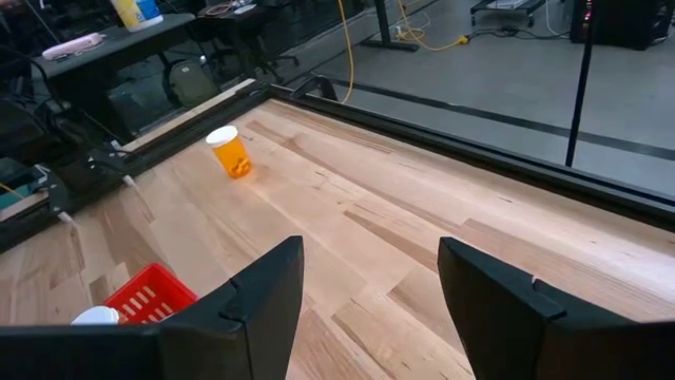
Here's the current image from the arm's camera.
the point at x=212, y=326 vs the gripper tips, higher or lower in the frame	Lower
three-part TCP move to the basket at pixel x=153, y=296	Left 189 millimetres, down 148 millimetres, forward 166 millimetres
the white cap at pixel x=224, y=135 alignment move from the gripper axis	Left 181 millimetres, down 42 millimetres
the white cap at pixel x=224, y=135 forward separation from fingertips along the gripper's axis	385 millimetres
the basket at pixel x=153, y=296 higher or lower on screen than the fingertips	Lower
